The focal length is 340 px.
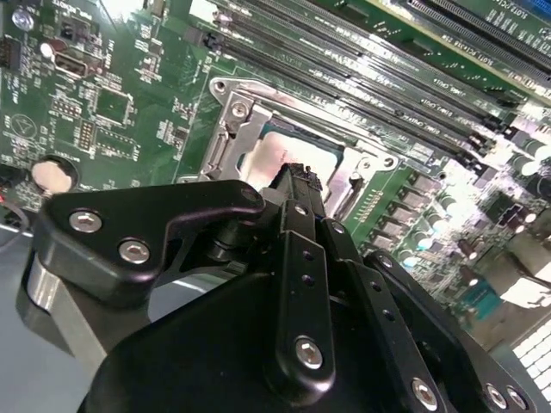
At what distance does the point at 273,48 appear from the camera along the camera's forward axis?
0.494 feet

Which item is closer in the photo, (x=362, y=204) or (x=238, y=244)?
(x=238, y=244)

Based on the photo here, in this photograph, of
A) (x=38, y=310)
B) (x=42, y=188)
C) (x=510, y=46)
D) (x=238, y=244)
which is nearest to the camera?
(x=38, y=310)

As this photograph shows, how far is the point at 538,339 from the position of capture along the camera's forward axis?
190 mm

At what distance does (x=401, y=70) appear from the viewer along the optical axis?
6.09 inches

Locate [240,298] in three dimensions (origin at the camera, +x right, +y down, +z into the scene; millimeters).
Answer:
(-7, 21, 77)

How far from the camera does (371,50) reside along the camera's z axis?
15.0 centimetres

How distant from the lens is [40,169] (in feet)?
0.579

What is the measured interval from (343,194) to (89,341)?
142mm

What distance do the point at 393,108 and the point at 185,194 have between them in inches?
4.57

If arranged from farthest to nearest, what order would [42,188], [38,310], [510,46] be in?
[42,188] → [510,46] → [38,310]

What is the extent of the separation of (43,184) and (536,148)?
256mm

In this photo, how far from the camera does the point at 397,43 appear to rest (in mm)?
144

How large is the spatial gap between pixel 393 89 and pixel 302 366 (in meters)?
0.140

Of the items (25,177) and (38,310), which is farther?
(25,177)

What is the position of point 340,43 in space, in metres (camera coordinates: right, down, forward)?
(0.029, -0.071, 0.149)

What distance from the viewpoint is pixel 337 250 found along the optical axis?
11.0 cm

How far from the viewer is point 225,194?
0.104 meters

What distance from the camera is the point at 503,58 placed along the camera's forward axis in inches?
5.80

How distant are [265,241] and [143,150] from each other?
0.333ft

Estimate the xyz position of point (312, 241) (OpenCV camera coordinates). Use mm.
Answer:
(11, 11, 101)

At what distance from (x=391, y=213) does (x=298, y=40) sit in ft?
0.341

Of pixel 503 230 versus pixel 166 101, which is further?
pixel 503 230
